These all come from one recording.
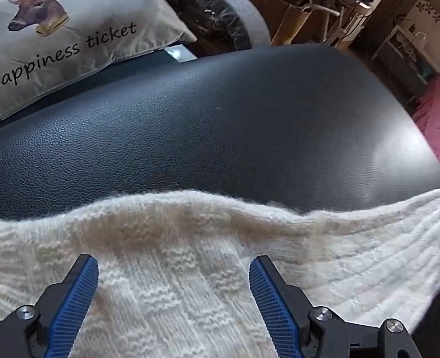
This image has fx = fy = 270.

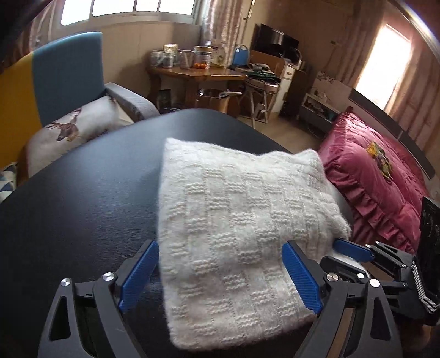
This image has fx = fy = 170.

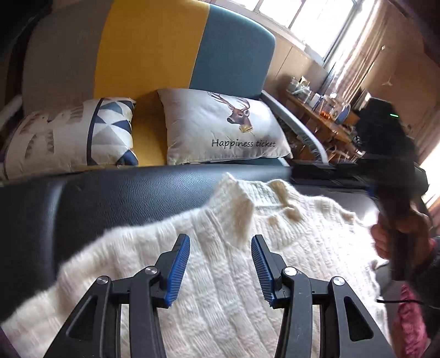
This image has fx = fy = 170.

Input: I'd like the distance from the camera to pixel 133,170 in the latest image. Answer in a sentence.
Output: Pixel 133,170 in the latest image appears at a camera distance of 7.8 inches.
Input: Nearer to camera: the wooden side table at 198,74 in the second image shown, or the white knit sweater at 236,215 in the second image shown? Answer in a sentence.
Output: Comparing how far the wooden side table at 198,74 in the second image shown and the white knit sweater at 236,215 in the second image shown are from the camera, the nearer is the white knit sweater.
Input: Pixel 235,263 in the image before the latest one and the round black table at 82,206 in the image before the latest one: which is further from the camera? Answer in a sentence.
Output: Of pixel 235,263 in the image before the latest one and the round black table at 82,206 in the image before the latest one, the one sitting further away is the round black table at 82,206 in the image before the latest one.
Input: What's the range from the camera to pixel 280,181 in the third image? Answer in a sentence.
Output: Pixel 280,181 in the third image is at a depth of 9.7 inches.
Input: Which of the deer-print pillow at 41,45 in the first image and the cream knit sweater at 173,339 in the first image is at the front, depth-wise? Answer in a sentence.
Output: Of the deer-print pillow at 41,45 in the first image and the cream knit sweater at 173,339 in the first image, the one in front from the camera's view is the cream knit sweater.
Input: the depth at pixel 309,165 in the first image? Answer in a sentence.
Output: The distance between the lens and pixel 309,165 in the first image is 9.1 inches.
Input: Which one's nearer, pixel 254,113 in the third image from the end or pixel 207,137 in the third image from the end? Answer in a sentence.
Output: Of the two, pixel 254,113 in the third image from the end and pixel 207,137 in the third image from the end, the one nearest the camera is pixel 207,137 in the third image from the end.
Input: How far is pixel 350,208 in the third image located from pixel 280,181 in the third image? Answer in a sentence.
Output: A string stretched from pixel 350,208 in the third image to pixel 280,181 in the third image would measure 11.4 inches.
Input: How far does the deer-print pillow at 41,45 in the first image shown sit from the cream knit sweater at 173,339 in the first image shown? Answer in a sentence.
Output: The Euclidean distance from the cream knit sweater at 173,339 in the first image shown to the deer-print pillow at 41,45 in the first image shown measures 17.3 inches.
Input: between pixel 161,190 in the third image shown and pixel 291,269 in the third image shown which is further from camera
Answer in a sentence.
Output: Of pixel 161,190 in the third image shown and pixel 291,269 in the third image shown, the one farther from the camera is pixel 161,190 in the third image shown.
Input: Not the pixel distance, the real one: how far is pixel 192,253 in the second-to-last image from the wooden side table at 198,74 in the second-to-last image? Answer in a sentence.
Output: Measured point to point, pixel 192,253 in the second-to-last image and the wooden side table at 198,74 in the second-to-last image are 36.3 inches apart.
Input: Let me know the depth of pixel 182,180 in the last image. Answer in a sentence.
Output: Looking through the camera, pixel 182,180 in the last image is about 8.5 inches away.
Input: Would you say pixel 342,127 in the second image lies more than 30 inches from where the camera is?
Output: Yes
